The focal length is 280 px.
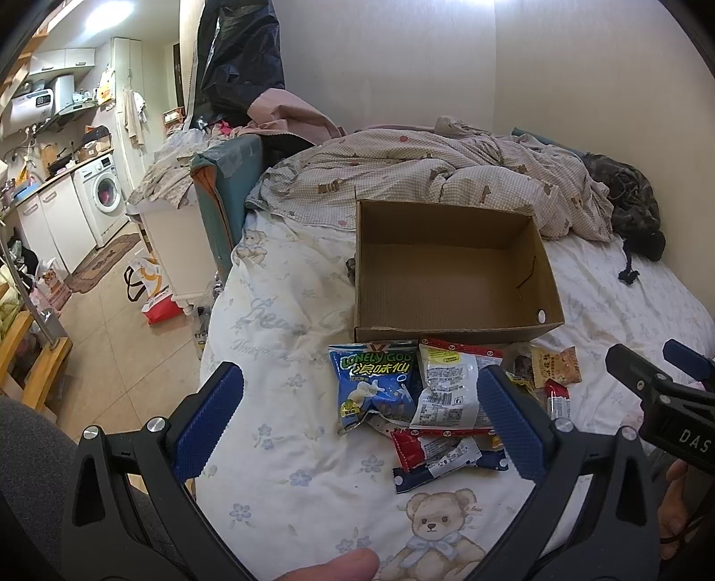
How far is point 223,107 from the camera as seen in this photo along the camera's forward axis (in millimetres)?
816

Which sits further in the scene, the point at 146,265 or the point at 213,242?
the point at 146,265

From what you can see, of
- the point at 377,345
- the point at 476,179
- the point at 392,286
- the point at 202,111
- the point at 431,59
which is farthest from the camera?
the point at 431,59

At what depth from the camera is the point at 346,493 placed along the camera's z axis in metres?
0.215

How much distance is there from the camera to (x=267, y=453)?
0.807 ft

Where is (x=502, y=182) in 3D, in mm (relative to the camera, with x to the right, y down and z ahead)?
(341, -248, 560)

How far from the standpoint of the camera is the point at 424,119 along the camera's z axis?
4.998 ft

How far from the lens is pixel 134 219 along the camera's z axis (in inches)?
27.27

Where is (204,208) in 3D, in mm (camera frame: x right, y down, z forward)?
(-348, -176, 533)

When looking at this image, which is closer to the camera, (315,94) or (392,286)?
(392,286)

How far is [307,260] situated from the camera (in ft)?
1.760

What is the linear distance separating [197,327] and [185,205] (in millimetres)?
400

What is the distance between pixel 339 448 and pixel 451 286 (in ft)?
0.961

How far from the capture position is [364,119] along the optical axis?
59.34 inches

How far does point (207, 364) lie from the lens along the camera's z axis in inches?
13.93

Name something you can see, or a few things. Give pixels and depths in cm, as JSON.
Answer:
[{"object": "blue bag", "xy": [373, 385], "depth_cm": 27.6}]

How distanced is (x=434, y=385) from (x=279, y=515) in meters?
0.207

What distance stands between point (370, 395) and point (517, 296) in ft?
1.030
